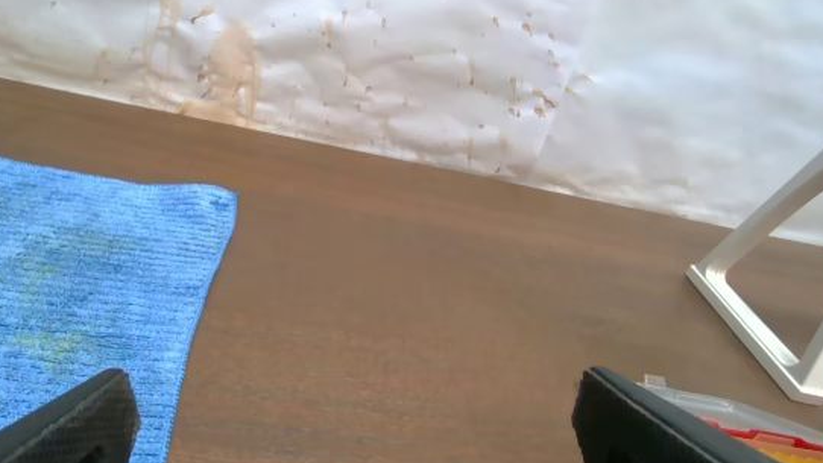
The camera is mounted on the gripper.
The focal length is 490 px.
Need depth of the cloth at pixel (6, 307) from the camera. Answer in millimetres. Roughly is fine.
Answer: About 300 mm from the camera.
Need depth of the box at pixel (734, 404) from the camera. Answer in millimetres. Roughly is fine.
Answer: About 365 mm from the camera.
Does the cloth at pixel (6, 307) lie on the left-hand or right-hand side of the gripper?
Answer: Left.
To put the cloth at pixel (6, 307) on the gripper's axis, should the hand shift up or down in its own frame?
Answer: The gripper should go down.
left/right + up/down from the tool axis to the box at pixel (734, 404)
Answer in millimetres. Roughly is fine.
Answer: You'd go 280 mm right and 214 mm down.
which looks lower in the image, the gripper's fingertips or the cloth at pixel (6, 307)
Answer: In the image, the gripper's fingertips appear lower than the cloth at pixel (6, 307).
